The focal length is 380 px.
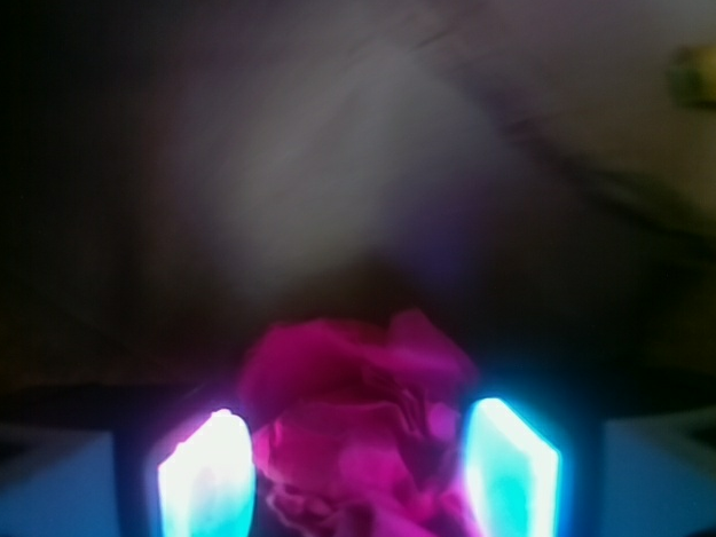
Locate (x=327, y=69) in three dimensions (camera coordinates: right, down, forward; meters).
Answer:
(-0.006, -0.039, 0.073)

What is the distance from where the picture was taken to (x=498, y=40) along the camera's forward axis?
2.74 inches

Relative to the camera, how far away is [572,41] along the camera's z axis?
0.069 m

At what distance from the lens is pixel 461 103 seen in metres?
0.074

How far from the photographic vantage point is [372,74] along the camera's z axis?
0.073 meters

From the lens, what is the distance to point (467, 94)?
0.074 metres

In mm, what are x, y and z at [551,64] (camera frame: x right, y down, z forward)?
(37, -39, 71)

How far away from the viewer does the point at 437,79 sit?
0.239 feet

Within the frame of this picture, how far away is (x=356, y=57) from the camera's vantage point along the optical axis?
0.072 meters

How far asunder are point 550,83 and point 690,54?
0.030m

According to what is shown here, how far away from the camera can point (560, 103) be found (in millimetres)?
73

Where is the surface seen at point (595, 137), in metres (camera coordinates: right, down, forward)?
(0.048, -0.026, 0.075)

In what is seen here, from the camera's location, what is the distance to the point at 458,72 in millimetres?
72
